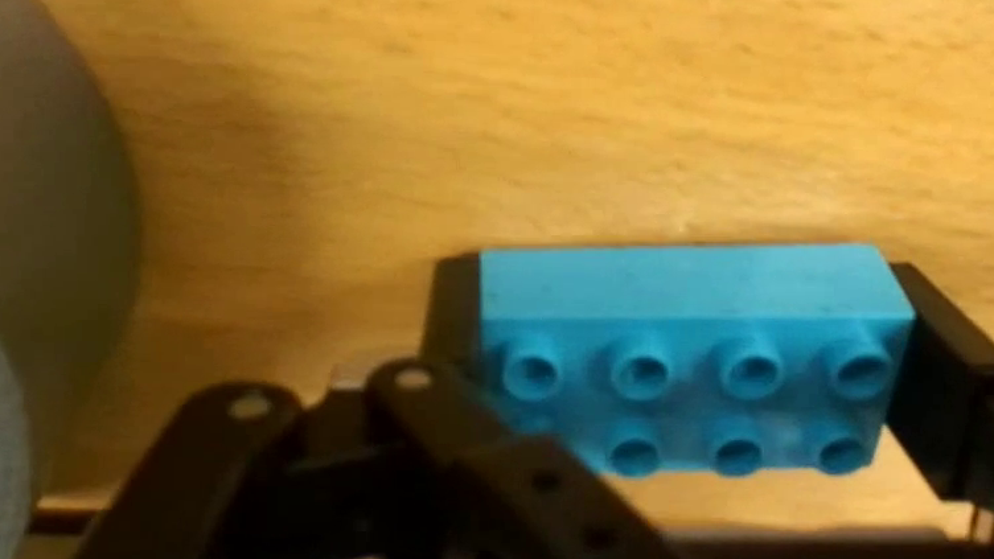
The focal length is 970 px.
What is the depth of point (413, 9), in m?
0.137
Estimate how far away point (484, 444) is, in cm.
10.1
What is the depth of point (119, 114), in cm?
14.5
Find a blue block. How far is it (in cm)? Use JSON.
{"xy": [691, 360], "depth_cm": 14.4}
